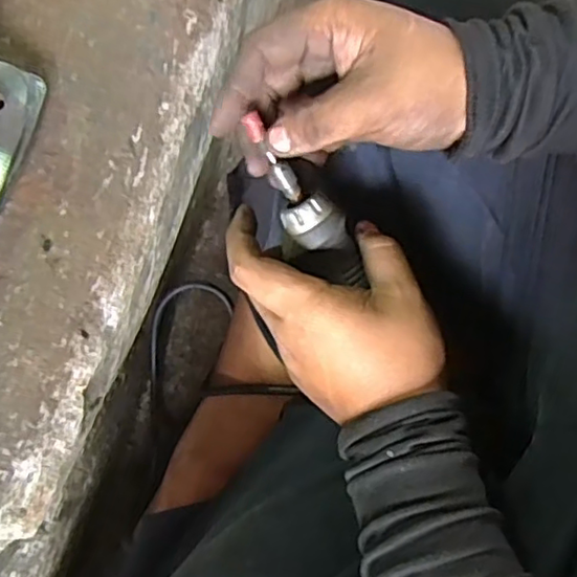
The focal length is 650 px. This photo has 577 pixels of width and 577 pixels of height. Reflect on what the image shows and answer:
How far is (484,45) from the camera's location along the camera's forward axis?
0.29m

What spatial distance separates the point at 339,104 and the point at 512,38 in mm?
79

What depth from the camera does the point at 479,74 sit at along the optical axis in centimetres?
28.9

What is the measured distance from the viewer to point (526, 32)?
0.29m

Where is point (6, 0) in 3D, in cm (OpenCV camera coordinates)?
(-15.6, -15.8, 37.8)

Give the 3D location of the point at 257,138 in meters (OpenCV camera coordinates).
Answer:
(-0.015, -0.070, 0.317)

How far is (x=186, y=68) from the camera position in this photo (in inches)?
15.26

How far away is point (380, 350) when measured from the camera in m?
0.30

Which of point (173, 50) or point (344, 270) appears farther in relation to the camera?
point (173, 50)

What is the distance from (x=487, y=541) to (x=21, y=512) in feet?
0.73

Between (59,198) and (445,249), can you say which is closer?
(59,198)

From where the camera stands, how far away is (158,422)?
0.54 meters

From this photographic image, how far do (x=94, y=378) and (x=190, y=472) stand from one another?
117 millimetres

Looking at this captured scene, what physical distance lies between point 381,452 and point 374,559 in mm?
46

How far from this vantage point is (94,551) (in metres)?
0.50

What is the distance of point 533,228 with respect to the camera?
350 millimetres

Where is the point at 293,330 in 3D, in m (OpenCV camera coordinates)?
(0.003, 0.021, 0.310)

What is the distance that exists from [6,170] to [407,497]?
0.25 meters

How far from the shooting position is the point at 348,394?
1.011 feet

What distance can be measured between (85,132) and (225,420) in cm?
21.3
